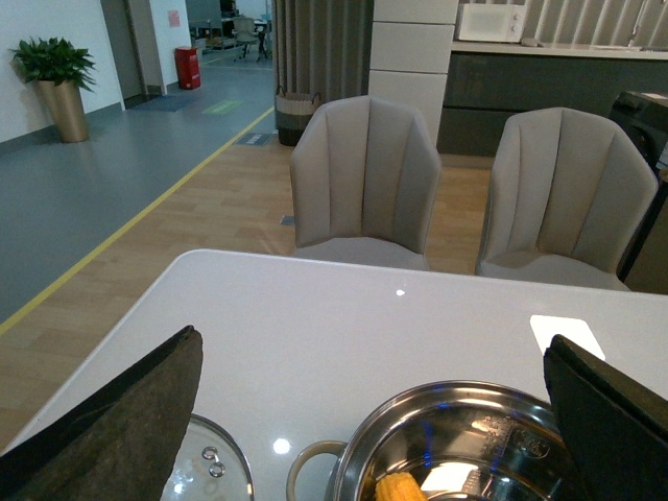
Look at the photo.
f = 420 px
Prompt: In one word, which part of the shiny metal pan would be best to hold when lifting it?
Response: Handle

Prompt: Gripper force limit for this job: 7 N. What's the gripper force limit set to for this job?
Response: 7 N

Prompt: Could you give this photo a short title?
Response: Metal pan on a white table

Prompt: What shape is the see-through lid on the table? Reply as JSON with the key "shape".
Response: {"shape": "round"}

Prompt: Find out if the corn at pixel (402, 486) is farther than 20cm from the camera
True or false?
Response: True.

